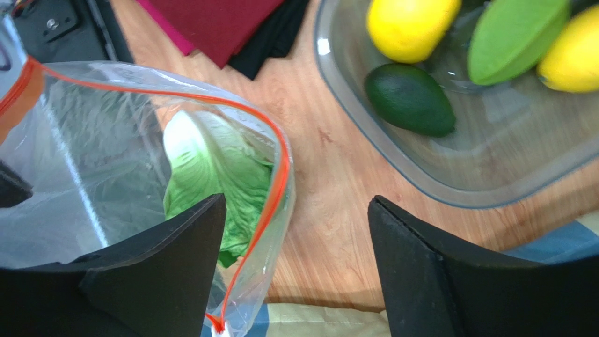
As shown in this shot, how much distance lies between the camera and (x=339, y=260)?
0.380 m

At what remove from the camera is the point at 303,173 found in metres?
0.371

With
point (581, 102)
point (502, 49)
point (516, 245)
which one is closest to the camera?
point (502, 49)

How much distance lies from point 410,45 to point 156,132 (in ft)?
1.057

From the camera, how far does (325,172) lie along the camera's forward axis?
1.198 ft

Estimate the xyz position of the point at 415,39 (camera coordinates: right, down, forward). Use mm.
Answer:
(103, -110, 259)

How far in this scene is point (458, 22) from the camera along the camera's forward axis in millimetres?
308

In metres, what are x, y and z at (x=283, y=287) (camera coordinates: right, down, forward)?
(-0.016, 0.161, 0.403)

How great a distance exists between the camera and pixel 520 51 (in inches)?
9.83

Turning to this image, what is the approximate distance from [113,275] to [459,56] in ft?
1.163

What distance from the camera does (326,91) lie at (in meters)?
0.349

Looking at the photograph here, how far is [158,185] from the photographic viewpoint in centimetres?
41.5

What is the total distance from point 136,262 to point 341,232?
12.64 inches

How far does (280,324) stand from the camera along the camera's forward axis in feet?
1.170

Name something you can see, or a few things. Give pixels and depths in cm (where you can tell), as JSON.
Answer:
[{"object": "zipper", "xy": [278, 179]}, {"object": "grey tray", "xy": [422, 179], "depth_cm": 26.7}]

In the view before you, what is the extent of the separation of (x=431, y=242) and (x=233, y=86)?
330mm

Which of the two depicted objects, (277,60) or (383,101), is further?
(277,60)

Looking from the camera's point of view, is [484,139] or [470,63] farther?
[484,139]
